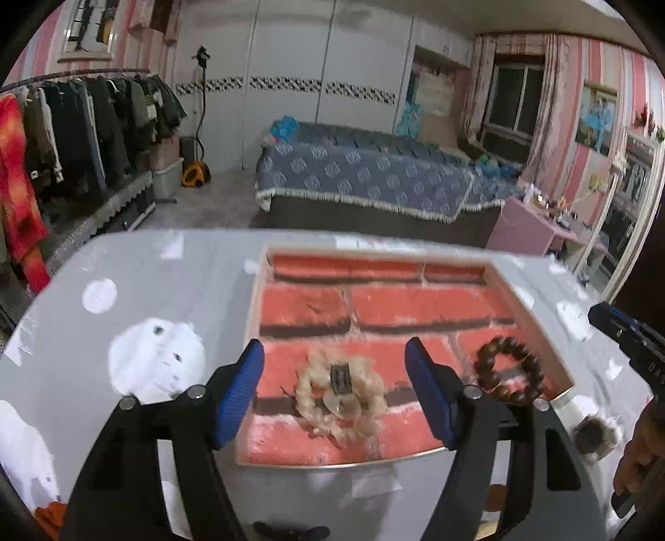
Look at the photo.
How much farther from the camera is the surface at <433, 212> than the surface at <491, 313> in metres? No need to be exact.
1.2 meters
Estimate how far from the lens the fluffy beige hair clip seen at <338, 393> is. In metres, please. No need to be exact.
0.2 meters
Which one is closer up, the surface at <214, 350> or the surface at <490, 221>?
the surface at <214, 350>
Could you estimate how far the surface at <259, 106> is from the camera in metres? No need to be exact.
2.6 meters
How far is it from the surface at <433, 212> over to the fluffy beige hair clip seen at <338, 393> in metres? No need to be exact.
1.5 meters
Can you tell how far the surface at <484, 107> is from the camera in metres? No need to be exact.
2.3 meters
Let me know the depth of the surface at <166, 228>. In metres, please. No need to be exact.
1.7 meters
